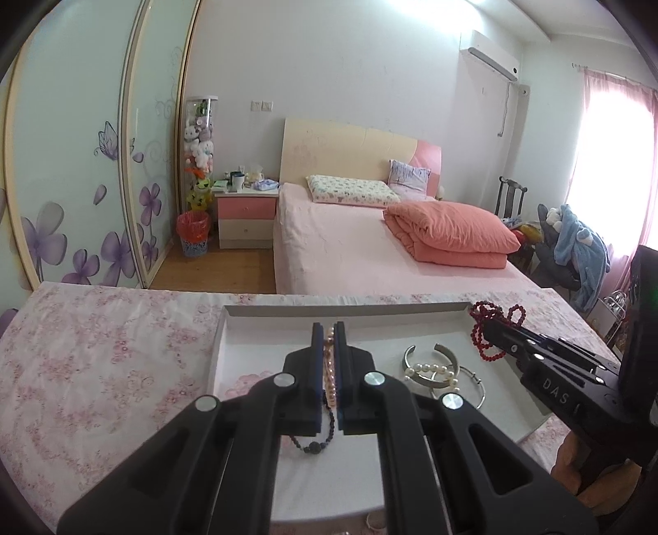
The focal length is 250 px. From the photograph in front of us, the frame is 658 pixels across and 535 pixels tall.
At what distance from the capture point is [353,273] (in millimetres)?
1013

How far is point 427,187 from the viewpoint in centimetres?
213.8

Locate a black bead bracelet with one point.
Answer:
(317, 436)

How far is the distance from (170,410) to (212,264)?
5.435 ft

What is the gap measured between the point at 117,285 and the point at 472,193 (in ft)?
10.892

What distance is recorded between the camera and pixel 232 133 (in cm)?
172.9

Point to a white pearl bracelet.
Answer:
(432, 371)

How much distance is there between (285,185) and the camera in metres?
1.910

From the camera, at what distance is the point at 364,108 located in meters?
1.833

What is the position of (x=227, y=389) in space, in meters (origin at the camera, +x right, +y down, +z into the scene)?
(-0.089, 0.106, 0.193)

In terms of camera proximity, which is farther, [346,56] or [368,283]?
[346,56]

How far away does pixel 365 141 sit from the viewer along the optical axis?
192.8 centimetres

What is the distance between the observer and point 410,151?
2039 millimetres

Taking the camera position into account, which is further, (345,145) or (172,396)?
(345,145)

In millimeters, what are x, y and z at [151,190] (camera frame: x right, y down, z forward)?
(-1169, -519, 1321)

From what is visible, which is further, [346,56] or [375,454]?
[346,56]

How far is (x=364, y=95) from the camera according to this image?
177.2cm

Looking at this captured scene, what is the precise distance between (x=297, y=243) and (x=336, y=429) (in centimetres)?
102.4

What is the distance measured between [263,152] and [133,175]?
3.618ft
